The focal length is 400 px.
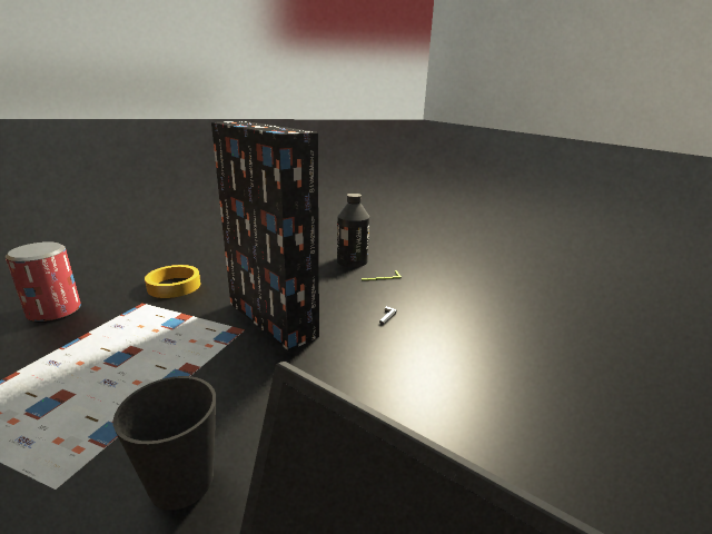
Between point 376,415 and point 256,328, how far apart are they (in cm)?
45.3

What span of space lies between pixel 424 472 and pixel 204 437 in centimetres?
22.4

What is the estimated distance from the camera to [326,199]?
1389 millimetres

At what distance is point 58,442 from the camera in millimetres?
423

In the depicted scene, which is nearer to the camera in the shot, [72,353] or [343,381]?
[343,381]

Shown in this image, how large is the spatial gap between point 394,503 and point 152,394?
270 millimetres

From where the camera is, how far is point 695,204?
1.50 meters

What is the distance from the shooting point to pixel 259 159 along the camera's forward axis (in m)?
0.51

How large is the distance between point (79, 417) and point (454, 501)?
1.480 ft

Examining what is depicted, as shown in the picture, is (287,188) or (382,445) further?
(287,188)

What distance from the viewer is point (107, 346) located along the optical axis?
57.8cm

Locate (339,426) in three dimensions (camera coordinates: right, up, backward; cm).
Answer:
(-0.9, -8.8, -22.3)

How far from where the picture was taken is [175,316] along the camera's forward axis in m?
0.66

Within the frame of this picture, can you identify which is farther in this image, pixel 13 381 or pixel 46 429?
pixel 13 381

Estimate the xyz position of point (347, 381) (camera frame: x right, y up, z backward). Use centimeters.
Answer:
(-1.1, -14.9, -52.6)

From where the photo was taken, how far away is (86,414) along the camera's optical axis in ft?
1.51

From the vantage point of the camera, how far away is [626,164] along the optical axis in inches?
93.64
